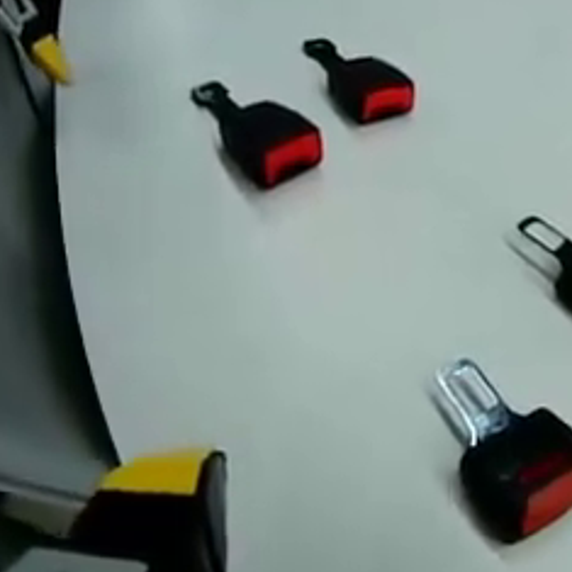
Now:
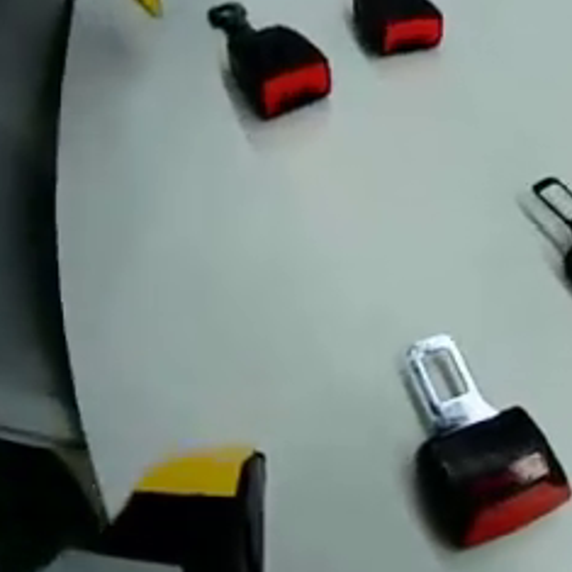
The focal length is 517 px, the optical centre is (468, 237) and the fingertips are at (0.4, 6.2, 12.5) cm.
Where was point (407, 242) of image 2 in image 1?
[414, 283]
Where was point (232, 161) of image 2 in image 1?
[240, 229]
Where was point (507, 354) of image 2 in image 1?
[520, 369]
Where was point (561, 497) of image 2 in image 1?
out of view
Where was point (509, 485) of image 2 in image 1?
[550, 478]
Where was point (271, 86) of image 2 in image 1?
[270, 157]
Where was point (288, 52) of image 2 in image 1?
[277, 125]
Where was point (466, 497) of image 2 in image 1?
[514, 494]
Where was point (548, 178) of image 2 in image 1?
[530, 217]
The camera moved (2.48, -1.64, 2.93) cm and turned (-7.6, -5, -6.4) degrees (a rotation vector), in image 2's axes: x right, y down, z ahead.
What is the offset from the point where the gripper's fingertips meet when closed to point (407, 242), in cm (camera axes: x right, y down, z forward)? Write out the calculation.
Same point in image 1: (414, 283)
Lens distortion: small
Corrected for the turn = (414, 283) rotated by (7.6, 5, 6.4) degrees = (458, 211)
Shift in x = 458 - 407 = 51 px
Pixels from centre = 458 - 468 = -10 px
Depth = (focal length * move right - pixels from centre * move ahead) / shift = (517 * 2.48 - (-10) * 2.93) / 51 = (1282.16 - (-29.3)) / 51 = 1311.46 / 51 = 25.7 cm
Right of the camera = (x - centre x) * depth / focal length = (407 - 468) * 25.7 / 517 = -3.0 cm
Down from the camera = (y - centre y) * depth / focal length = (242 - 237) * 25.7 / 517 = 0.2 cm
Offset = (right, down, depth) - fingertips = (-3.0, 0.2, 25.7) - (0.4, 6.2, 12.5) = (-3.4, -6.0, 13.2) cm
Would the fingertips close on that exact spot? no
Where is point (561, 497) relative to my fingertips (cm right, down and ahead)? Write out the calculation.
Same point in image 1: out of view, so can't triangulate
Estimated depth ~ 17.2 cm
Right of the camera ~ 3.4 cm
Down from the camera ~ 9.7 cm
Offset = (right, down, depth) - fingertips = (3.4, 9.7, 17.2) - (0.4, 6.2, 12.5) = (3.0, 3.5, 4.7) cm
Would the fingertips close on that exact spot? no
